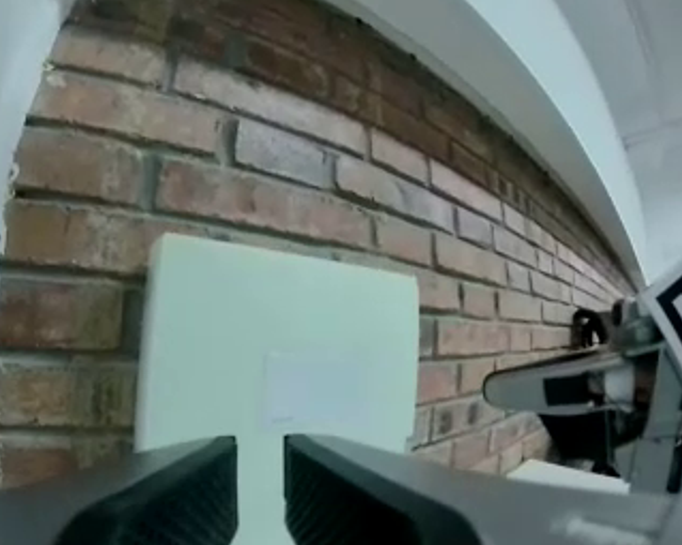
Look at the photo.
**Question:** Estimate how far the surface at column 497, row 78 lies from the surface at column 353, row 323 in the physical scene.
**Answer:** 48.2 cm.

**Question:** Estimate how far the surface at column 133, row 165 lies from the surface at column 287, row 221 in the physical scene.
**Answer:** 14.7 cm.

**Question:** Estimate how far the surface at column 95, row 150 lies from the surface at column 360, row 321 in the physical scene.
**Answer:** 25.2 cm.

